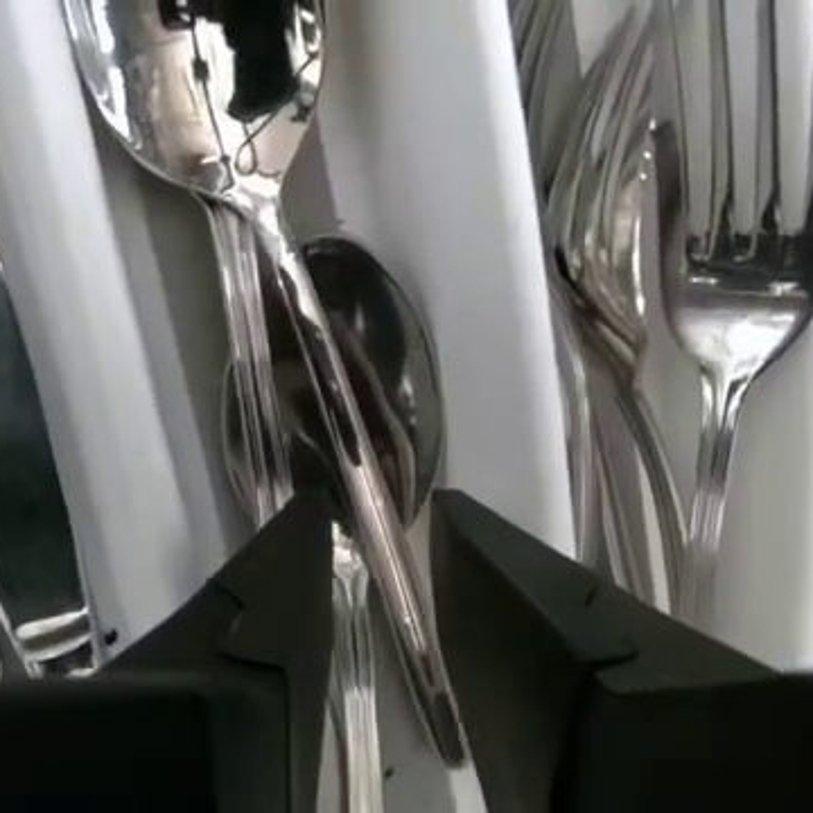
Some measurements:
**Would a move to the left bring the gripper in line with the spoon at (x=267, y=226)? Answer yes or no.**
Yes

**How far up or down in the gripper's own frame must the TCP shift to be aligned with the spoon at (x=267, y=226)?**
Up: 4.2 cm

